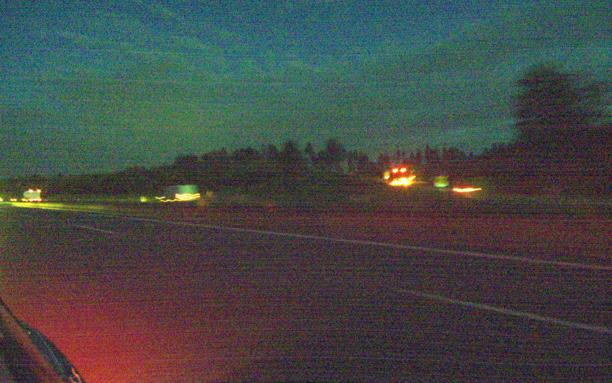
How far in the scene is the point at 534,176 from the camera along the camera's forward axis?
44.3 meters

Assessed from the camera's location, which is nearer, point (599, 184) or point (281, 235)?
point (281, 235)

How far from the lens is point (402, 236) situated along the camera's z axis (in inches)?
381

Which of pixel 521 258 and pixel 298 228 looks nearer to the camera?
pixel 521 258

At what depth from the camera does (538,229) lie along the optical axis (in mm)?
7636

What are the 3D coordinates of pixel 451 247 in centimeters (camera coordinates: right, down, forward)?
(381, 141, 808)

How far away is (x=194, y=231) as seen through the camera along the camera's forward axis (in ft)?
41.9

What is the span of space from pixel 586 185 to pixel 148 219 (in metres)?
45.2

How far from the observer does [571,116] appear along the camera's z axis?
3796 centimetres

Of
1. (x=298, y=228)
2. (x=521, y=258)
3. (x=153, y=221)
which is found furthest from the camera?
(x=153, y=221)

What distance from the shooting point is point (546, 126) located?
4025 cm

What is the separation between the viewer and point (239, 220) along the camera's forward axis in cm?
1514

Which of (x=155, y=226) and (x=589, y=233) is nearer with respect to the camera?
(x=589, y=233)

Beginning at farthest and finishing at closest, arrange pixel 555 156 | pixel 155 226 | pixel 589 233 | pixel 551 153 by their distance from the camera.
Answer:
pixel 555 156
pixel 551 153
pixel 155 226
pixel 589 233

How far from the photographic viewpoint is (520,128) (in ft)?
140

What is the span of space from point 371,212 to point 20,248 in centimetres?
1069

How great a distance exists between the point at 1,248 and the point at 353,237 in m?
10.5

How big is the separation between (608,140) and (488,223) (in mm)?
40699

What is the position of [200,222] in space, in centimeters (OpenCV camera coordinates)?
(-540, 167, 1697)

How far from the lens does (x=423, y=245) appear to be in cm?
852

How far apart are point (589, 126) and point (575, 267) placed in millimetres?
42838

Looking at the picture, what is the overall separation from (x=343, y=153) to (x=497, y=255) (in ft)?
144

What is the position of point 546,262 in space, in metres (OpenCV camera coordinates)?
(4.80, 1.37, 6.22)
